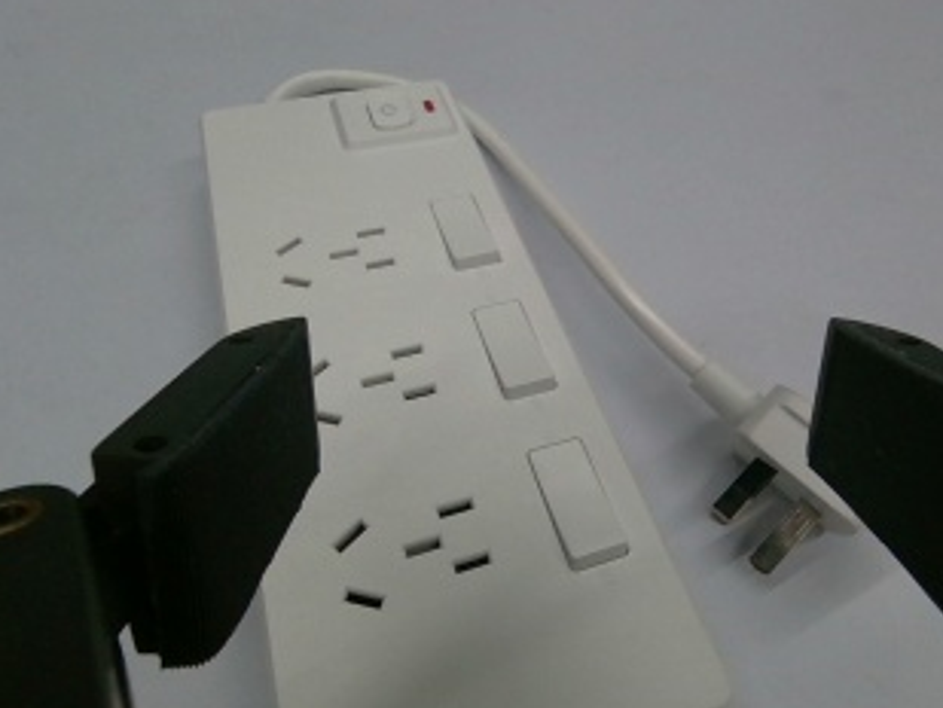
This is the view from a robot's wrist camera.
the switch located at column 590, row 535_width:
0.014 meters
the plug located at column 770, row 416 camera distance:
0.157 meters
